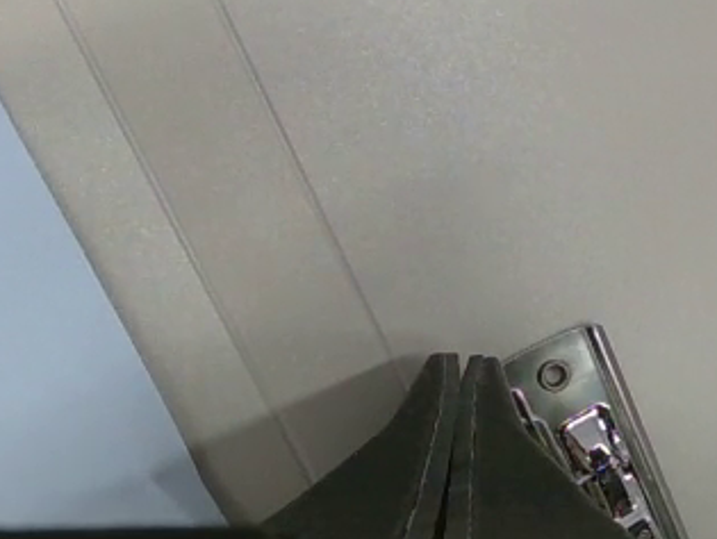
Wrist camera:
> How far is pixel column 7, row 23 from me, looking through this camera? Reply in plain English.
Looks like 0.134m.
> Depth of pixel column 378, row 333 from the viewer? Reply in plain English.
0.149m, roughly.
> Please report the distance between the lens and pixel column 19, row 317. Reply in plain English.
About 0.137m.
